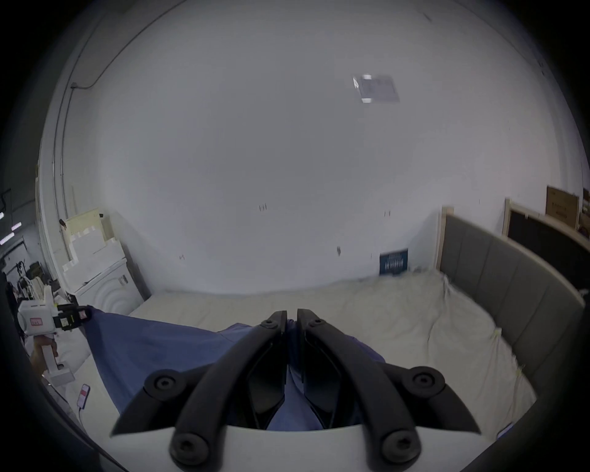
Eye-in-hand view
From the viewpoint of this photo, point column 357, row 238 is 85.5 cm away.
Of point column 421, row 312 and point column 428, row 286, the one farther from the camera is point column 428, row 286.
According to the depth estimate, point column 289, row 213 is 84.6 cm from the camera.
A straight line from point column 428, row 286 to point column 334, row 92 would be 101.4 cm long.
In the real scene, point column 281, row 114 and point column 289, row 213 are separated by 48.9 cm, point to point.
